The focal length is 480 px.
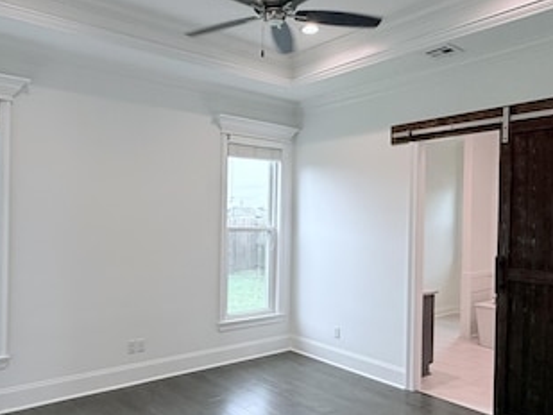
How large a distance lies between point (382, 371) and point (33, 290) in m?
3.17

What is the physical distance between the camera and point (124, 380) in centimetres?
408

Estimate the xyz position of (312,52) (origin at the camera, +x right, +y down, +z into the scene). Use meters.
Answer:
(0.32, -1.45, 4.54)

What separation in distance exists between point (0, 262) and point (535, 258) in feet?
13.0

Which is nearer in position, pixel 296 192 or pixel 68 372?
pixel 68 372

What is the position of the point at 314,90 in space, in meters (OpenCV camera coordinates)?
(0.36, -1.18, 4.89)

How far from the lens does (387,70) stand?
424cm

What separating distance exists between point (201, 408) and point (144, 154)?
2233 millimetres

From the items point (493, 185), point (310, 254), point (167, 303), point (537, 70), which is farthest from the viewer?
point (493, 185)

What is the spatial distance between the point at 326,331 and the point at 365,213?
1350mm

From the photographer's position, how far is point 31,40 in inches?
138

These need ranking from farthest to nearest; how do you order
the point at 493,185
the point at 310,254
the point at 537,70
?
the point at 493,185 → the point at 310,254 → the point at 537,70

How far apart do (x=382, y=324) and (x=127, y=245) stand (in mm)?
2485

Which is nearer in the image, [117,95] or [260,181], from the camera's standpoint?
[117,95]

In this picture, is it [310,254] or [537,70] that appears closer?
[537,70]

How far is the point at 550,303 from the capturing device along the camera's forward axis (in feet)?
11.4

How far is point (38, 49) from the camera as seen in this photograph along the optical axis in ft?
11.9

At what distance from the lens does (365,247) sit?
4.76 m

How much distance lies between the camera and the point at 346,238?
4.95 m

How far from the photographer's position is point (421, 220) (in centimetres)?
438

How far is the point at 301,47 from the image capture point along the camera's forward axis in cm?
446

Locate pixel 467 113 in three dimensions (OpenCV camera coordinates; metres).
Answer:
(1.54, -0.76, 3.99)

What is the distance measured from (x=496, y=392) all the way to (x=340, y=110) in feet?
9.78
